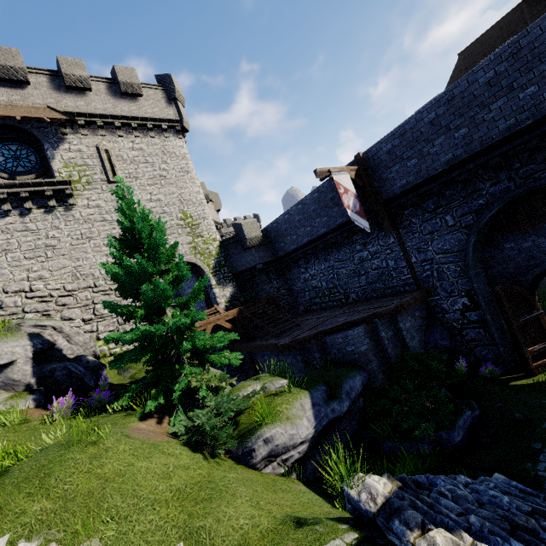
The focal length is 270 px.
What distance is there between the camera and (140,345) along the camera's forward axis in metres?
8.18

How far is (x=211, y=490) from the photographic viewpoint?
5.00 metres

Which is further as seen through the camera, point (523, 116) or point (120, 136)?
point (120, 136)

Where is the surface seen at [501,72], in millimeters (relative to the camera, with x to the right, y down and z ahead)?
(7256, -6361, 8680)

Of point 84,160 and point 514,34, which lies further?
point 514,34

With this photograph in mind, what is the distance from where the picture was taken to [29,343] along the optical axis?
29.9 feet

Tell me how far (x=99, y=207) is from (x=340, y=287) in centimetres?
1519

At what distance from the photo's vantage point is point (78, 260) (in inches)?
587

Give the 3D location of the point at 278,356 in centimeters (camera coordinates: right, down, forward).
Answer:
(28, 416, 1366)

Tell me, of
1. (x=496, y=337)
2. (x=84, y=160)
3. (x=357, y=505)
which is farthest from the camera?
(x=84, y=160)

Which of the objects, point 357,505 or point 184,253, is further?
point 184,253

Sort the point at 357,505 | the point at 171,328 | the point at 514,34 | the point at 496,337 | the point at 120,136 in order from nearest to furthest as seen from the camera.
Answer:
the point at 357,505, the point at 171,328, the point at 496,337, the point at 120,136, the point at 514,34

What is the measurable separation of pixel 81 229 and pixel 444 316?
19343mm

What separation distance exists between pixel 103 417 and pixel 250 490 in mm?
4634

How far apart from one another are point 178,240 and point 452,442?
1690cm

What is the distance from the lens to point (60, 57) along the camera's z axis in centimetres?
1614

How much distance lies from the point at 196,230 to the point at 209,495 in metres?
16.3

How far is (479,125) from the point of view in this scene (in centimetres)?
943

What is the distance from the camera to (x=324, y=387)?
8.59 metres

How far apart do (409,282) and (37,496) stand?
14029 millimetres

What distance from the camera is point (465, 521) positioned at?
3.93m

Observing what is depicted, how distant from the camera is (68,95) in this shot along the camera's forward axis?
53.7ft

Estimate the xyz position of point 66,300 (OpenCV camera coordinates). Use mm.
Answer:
(-10430, 1404, 13820)
